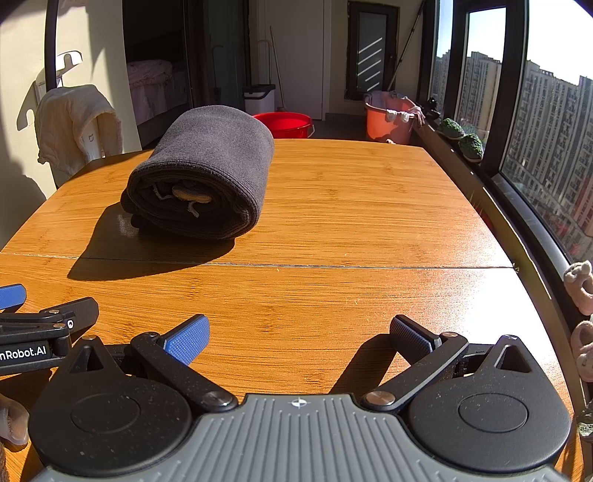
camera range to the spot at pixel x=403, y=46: 1862 millimetres
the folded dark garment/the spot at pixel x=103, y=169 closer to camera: The folded dark garment
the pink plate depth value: No pink plate in view
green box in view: No
